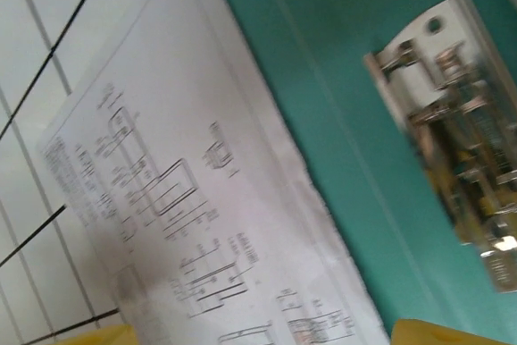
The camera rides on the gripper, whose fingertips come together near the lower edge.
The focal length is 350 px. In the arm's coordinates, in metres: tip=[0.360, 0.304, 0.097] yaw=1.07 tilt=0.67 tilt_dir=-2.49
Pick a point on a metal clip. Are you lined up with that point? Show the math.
Metal clip: pixel (462, 155)
Where the gripper would land if lowered straight down: (367, 257)
Gap right in the image ~ 0.033 m
Gap up in the image ~ 0.046 m
Image right, in the arm's axes = (cos(yaw), sin(yaw)) = (cos(1.07), sin(1.07)) = (0.480, 0.877)
Image up, in the arm's axes = (-sin(yaw), cos(yaw)) = (-0.877, 0.480)
Move = gap right * image right + gap up * image up = 0.033 * (0.480, 0.877) + 0.046 * (-0.877, 0.480) = (-0.025, 0.051) m
Goal = tip + move = (0.360, 0.304) + (-0.025, 0.051) = (0.335, 0.355) m
Distance to move = sqrt((-0.025)**2 + 0.051**2) = 0.057 m
Lined up (within 0.02 m)? 0.057 >= 0.02, so no
